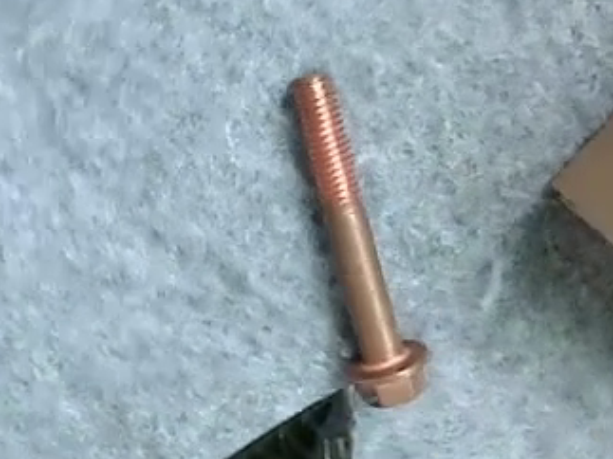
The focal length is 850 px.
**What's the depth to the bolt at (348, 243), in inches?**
7.4 in

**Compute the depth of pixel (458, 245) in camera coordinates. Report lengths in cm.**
19.6 cm

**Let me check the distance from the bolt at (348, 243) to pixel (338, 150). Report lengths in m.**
0.020 m

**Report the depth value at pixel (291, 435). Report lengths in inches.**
4.8 in

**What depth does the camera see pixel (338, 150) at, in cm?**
18.5 cm

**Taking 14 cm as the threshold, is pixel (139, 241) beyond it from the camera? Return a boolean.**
true

